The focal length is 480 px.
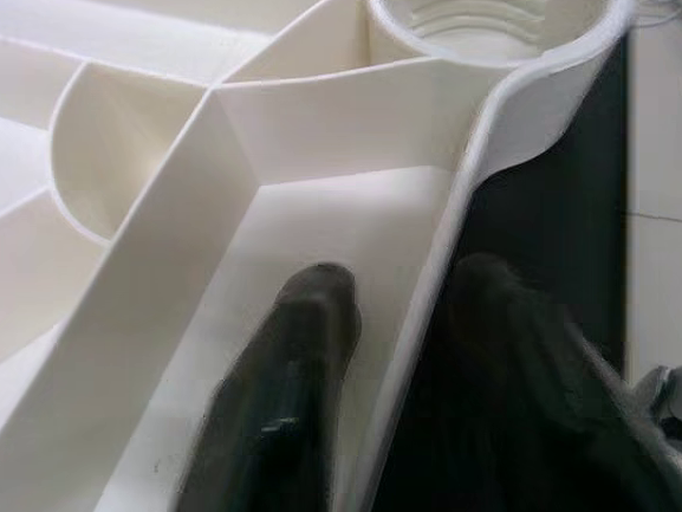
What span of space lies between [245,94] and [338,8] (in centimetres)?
3.7

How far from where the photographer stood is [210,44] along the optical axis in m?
0.17

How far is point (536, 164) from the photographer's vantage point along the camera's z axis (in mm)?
133

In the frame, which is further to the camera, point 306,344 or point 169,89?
point 169,89

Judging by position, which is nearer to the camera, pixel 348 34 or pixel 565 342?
pixel 565 342

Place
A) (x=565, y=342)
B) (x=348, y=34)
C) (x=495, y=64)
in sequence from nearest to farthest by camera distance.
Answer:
1. (x=565, y=342)
2. (x=495, y=64)
3. (x=348, y=34)

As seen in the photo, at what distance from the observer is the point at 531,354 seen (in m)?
0.07

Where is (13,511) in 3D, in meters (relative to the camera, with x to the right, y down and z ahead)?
(-0.058, 0.045, 0.088)

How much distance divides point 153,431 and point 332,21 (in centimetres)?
10.8

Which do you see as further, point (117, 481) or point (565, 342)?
point (117, 481)

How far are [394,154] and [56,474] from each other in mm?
100

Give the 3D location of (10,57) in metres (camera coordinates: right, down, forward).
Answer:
(-0.089, -0.054, 0.131)

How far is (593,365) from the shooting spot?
0.202 feet

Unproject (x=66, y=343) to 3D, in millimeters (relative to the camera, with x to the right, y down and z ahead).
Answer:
(-50, 16, 89)

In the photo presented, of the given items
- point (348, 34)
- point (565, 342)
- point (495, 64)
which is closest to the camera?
point (565, 342)

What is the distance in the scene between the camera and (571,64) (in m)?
0.09

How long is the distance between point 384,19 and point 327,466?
95 mm

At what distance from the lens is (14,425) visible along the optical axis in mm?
86

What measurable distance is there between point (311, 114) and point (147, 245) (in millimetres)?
47

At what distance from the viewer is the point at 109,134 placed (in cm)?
12.2

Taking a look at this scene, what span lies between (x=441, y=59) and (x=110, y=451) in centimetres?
10.9

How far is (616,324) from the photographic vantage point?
0.11 metres

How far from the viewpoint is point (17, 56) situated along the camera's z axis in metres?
0.13
